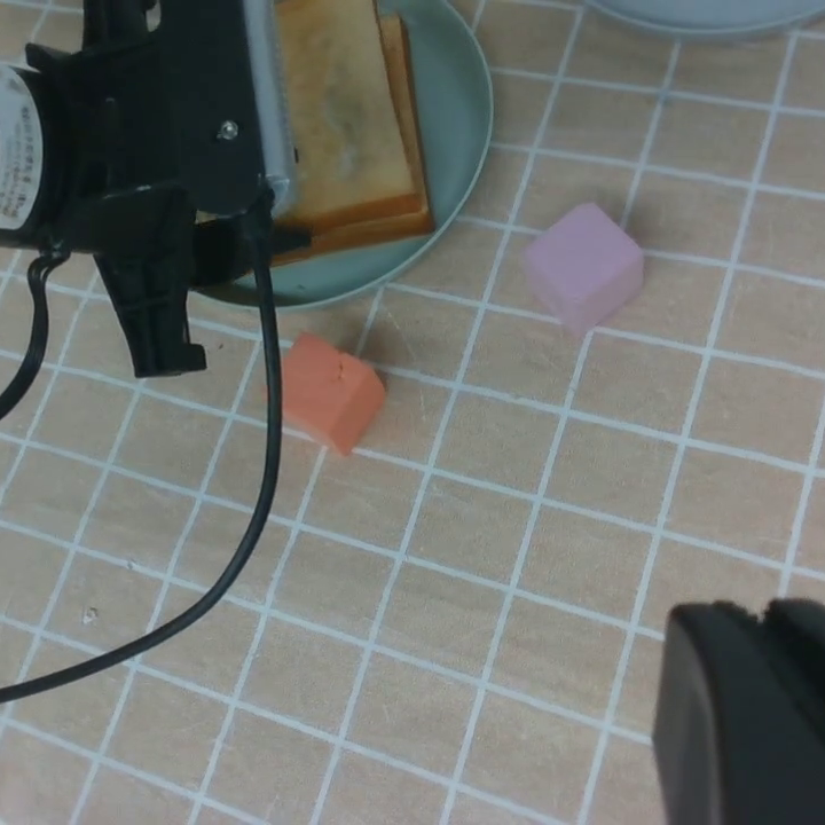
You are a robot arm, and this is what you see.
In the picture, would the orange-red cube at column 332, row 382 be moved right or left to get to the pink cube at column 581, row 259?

right

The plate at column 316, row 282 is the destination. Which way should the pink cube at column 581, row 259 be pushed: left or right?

left

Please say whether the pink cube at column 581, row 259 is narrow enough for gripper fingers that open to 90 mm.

Yes.

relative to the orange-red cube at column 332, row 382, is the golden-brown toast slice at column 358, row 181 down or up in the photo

up

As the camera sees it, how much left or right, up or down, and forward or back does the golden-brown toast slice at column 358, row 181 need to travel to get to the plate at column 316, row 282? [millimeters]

18 left; 37 down; 42 forward

